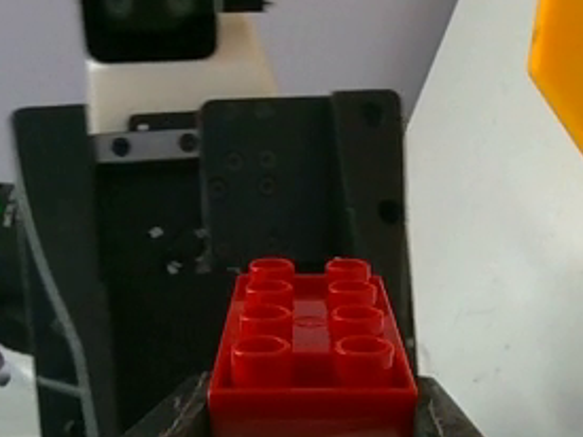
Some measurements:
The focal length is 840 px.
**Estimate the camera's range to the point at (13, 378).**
381 mm.

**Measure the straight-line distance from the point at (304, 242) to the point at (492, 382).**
279 mm.

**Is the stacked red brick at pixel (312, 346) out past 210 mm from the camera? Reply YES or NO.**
NO.

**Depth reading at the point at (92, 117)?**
256 mm.

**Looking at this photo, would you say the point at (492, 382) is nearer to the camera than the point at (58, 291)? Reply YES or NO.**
NO.

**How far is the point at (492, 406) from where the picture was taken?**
480 mm.

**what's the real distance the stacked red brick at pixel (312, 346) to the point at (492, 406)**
370 mm.

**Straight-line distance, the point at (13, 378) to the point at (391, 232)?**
227 mm.

